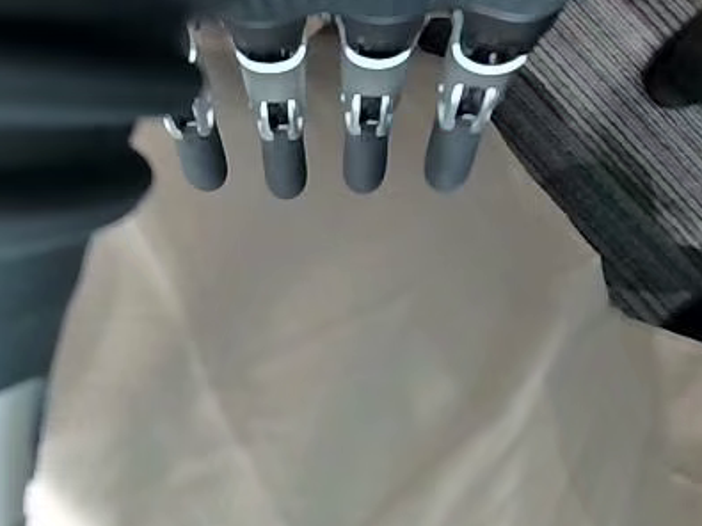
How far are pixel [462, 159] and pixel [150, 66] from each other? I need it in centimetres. 12.4 cm
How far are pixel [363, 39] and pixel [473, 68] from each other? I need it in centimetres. 2.4 cm
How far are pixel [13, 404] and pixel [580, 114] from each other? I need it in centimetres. 71.9 cm
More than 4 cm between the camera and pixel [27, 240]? yes
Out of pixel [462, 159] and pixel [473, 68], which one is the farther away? pixel [462, 159]
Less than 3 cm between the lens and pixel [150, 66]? no
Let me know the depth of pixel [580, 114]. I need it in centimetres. 69.4 cm
